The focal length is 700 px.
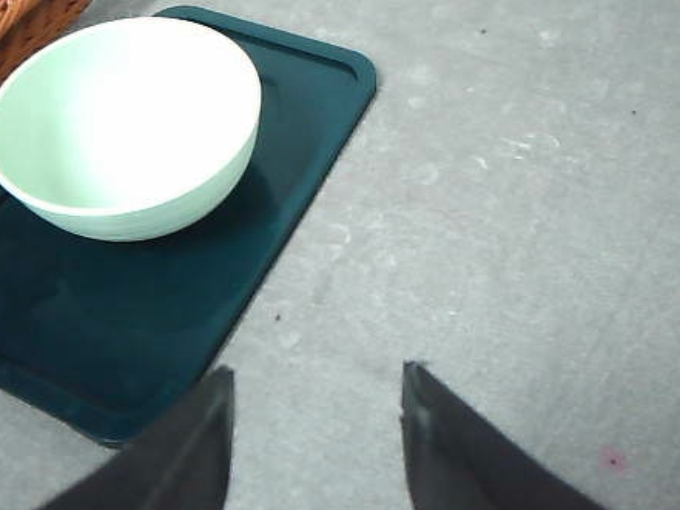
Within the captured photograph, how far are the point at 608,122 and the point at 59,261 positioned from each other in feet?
1.03

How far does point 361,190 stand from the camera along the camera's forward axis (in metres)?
0.38

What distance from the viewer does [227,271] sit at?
1.151 ft

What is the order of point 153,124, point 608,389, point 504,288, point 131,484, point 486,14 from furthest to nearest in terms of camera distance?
point 486,14 → point 153,124 → point 504,288 → point 608,389 → point 131,484

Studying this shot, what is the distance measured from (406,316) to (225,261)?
9.5 centimetres

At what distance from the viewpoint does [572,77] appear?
0.42 meters

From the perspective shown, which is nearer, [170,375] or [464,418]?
[464,418]

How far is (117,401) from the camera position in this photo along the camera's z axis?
0.31 m

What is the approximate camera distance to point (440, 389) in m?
0.12

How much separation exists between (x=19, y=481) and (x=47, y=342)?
0.06 meters

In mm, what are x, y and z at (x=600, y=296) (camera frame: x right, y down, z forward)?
(125, 20, 343)

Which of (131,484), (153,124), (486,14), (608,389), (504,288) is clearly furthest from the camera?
(486,14)

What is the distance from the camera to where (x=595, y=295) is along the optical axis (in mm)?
344

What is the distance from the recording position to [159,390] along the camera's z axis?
0.32m

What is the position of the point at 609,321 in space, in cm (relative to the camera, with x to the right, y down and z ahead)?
(12.7, 3.1, 33.6)

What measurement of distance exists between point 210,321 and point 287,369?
1.71 inches

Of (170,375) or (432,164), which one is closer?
(170,375)

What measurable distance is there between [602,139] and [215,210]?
220 millimetres

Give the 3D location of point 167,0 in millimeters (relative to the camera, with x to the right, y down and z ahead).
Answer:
(-121, -178, 478)

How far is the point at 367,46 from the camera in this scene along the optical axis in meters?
0.45

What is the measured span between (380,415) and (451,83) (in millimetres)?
214

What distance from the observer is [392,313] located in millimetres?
341

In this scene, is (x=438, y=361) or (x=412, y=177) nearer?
(x=438, y=361)
